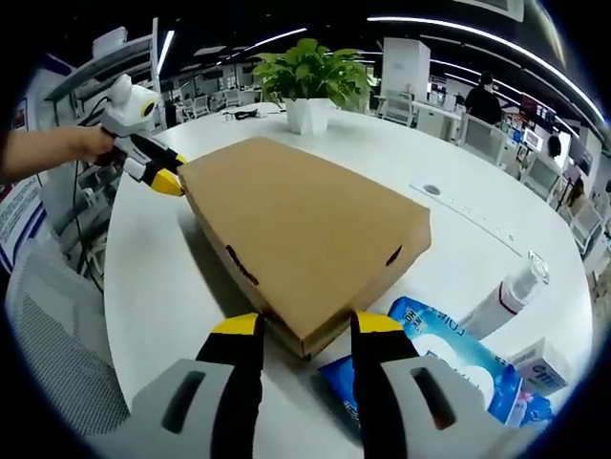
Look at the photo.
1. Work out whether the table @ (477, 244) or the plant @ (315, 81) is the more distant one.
plant
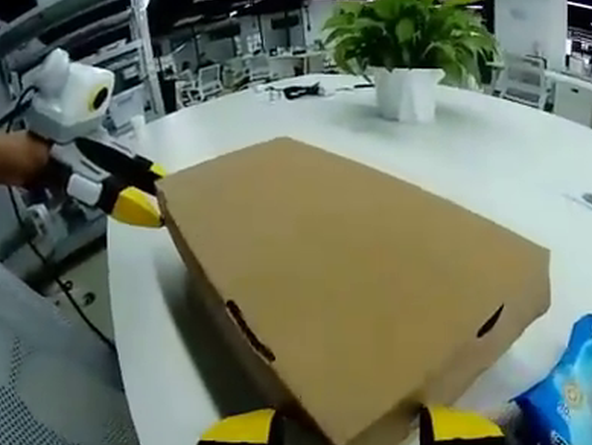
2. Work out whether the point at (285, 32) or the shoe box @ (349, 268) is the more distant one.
point at (285, 32)
